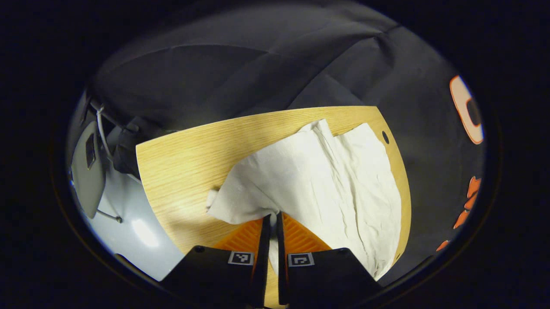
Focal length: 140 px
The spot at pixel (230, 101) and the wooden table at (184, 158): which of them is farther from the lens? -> The spot at pixel (230, 101)
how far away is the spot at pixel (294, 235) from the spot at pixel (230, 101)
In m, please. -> 0.603 metres
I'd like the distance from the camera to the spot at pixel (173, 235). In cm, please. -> 8.9 centimetres
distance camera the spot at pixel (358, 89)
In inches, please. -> 18.6 inches
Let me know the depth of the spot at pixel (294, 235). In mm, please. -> 93 millimetres
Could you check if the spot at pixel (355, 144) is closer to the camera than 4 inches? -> No
